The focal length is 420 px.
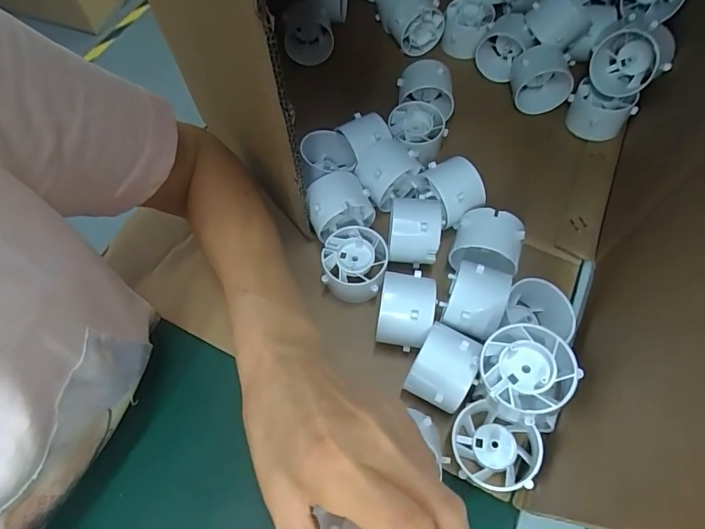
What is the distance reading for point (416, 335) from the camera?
0.927 feet

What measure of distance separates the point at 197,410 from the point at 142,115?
0.715ft

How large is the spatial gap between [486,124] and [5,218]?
0.397 meters

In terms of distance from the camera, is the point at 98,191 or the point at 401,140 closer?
the point at 98,191

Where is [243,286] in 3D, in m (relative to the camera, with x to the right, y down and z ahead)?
(-0.063, 0.013, 0.241)

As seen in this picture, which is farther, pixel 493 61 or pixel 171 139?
pixel 493 61

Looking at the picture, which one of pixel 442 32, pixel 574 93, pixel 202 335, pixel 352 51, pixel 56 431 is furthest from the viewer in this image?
pixel 352 51

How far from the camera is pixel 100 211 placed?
0.253 meters

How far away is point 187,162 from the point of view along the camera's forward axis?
29.6 cm

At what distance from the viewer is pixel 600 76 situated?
355 millimetres

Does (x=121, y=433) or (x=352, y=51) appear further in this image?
(x=352, y=51)

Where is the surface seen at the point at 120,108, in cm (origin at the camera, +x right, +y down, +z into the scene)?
(-12.6, -8.5, 22.5)

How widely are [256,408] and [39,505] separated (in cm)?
13.2

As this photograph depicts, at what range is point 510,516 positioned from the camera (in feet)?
0.875

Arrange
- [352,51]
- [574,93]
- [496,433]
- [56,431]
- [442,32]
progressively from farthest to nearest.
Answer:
[352,51], [442,32], [574,93], [496,433], [56,431]

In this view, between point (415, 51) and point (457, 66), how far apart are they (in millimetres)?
47

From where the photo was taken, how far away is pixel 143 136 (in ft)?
0.779

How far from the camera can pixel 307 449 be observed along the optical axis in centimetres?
16.7

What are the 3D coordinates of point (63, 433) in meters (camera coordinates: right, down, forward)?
(-0.142, 0.083, 0.203)

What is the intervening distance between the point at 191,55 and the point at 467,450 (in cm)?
35.6

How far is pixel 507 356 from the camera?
0.234 metres

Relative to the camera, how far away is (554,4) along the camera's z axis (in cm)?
35.6

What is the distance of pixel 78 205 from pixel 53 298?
6.9 cm
